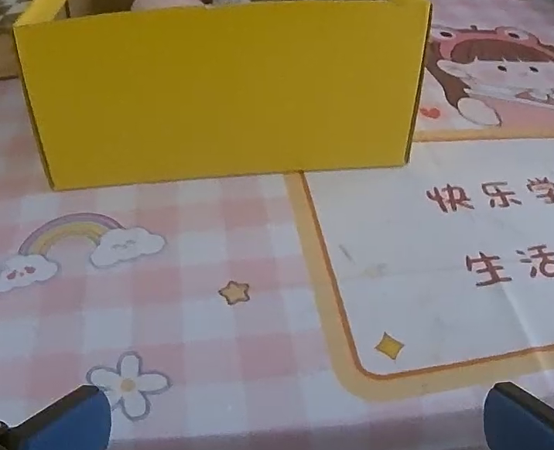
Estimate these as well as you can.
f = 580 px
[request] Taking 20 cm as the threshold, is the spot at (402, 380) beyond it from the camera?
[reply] yes
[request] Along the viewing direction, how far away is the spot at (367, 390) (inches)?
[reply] 10.0 in.
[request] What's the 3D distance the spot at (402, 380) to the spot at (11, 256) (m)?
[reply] Around 0.231 m.
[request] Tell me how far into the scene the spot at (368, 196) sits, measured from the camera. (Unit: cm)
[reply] Close to 36.0 cm.
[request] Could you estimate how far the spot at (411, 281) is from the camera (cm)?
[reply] The depth is 30.5 cm.
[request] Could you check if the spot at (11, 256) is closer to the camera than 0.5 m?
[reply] yes
